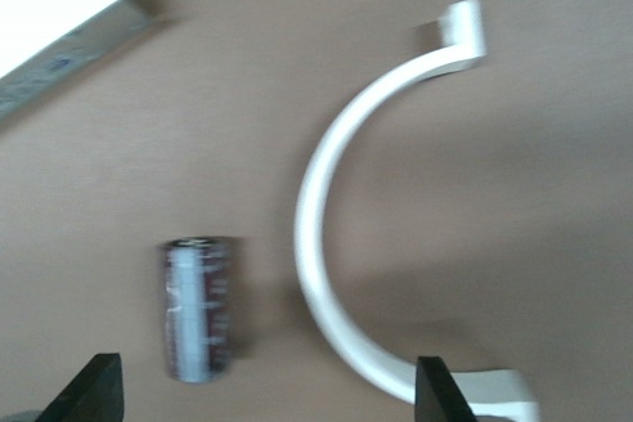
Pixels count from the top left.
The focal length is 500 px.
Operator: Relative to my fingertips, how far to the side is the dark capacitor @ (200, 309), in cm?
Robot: 3.3cm to the left
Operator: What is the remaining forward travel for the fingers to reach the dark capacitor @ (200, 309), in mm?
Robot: 54mm
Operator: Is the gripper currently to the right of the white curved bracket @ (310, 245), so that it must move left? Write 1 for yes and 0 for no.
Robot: 0
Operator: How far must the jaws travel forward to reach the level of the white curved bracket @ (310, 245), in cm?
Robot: 5.7cm
